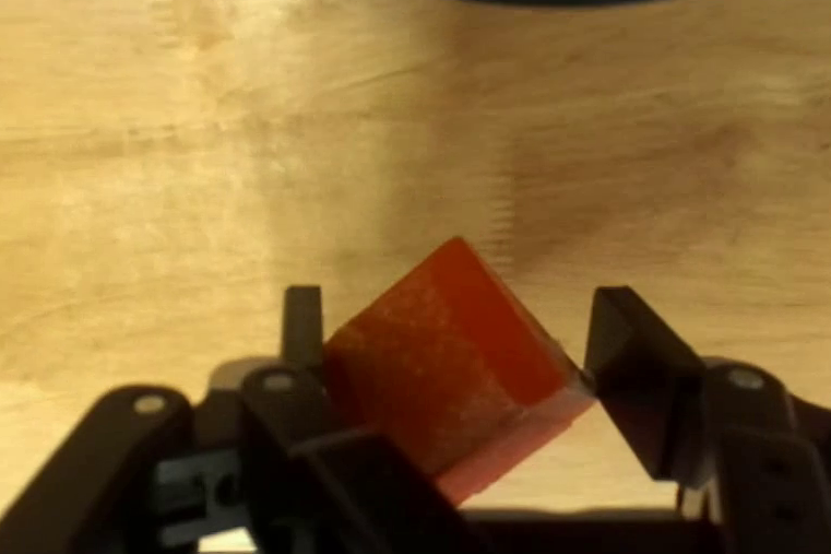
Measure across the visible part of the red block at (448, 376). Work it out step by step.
Physical span ≈ 3.8 cm
Edge pixels: (382, 295), (519, 462)
Apparent span = √((519 − 382)² + (462 − 295)²) = 216 px
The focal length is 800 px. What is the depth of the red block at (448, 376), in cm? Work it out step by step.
Depth = focal length × physical span ÷ apparent span = 800 × 3.8 ÷ 216 = 14.1 cm
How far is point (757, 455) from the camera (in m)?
0.10
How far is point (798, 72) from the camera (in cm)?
18.8
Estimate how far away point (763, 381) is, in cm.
12.4
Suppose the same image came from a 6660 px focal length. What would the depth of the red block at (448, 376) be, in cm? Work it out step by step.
Depth = focal length × physical span ÷ apparent span = 6660 × 3.8 ÷ 216 = 117.2 cm
